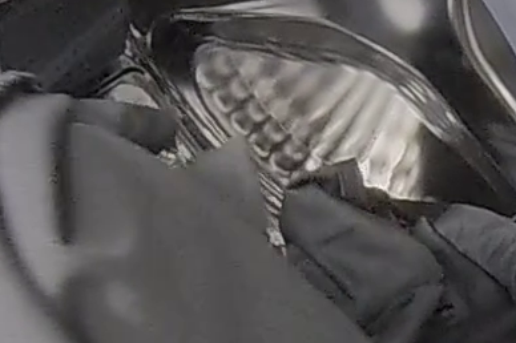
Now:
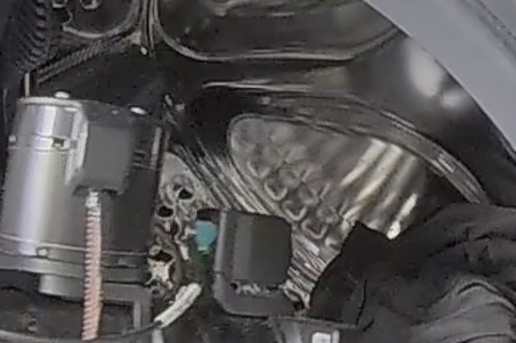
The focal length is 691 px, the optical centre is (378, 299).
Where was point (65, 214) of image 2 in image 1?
moved
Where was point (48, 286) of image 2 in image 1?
moved
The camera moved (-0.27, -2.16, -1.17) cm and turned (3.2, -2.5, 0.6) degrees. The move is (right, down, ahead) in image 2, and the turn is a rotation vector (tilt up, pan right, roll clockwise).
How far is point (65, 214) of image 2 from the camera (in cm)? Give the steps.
Same point in image 1: it moved, so can't triangulate
Estimated depth ≈ 20.9 cm
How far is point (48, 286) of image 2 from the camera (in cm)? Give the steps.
Same point in image 1: it moved, so can't triangulate
Estimated depth ≈ 21.2 cm
